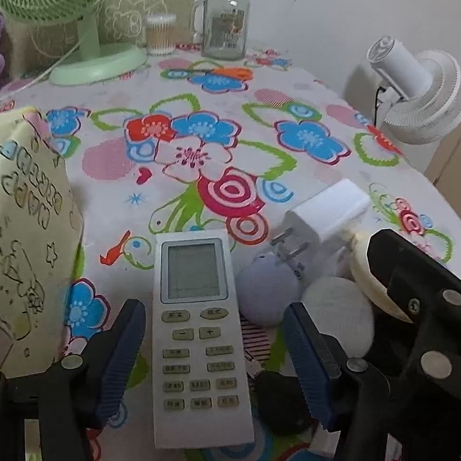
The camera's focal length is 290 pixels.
width of the white remote control at pixel x=202, y=405 = 4.3 centimeters
the white remote control at pixel x=202, y=405 distance to camera = 11.1 centimeters
